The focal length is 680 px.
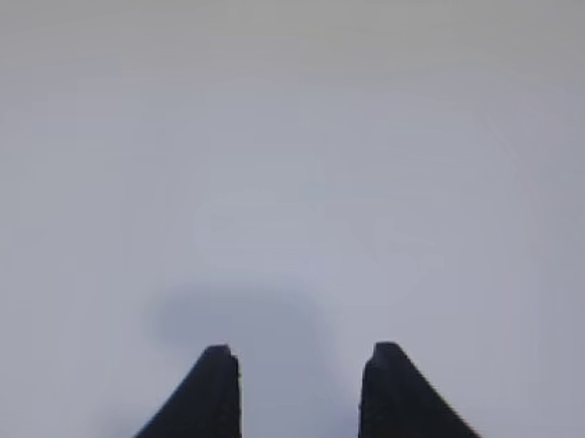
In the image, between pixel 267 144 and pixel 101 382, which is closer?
pixel 101 382

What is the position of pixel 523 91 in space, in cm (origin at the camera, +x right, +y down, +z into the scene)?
(15.5, -8.5, 45.7)

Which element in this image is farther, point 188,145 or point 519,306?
point 188,145

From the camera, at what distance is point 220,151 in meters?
0.457

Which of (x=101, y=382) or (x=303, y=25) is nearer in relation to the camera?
(x=101, y=382)

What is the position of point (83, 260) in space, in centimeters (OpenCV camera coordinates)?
(-13.1, 2.6, 43.0)

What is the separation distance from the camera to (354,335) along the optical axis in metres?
0.393

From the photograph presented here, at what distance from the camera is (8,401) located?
395 millimetres

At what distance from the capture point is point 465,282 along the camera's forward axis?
15.80 inches

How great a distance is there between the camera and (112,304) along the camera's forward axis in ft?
1.364

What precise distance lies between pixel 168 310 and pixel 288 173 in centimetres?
11.7

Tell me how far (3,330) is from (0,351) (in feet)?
0.042

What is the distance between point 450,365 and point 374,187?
0.399ft

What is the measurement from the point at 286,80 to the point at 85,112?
0.470 feet

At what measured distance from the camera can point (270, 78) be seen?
1.570ft

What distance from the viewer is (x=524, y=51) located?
1.544 feet

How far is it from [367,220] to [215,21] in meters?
0.197

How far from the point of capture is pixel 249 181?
0.445 m

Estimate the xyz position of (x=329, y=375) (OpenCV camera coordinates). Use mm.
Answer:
(21, 89, 384)

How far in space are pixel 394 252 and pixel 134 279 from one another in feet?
0.529

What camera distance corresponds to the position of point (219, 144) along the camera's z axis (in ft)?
1.506
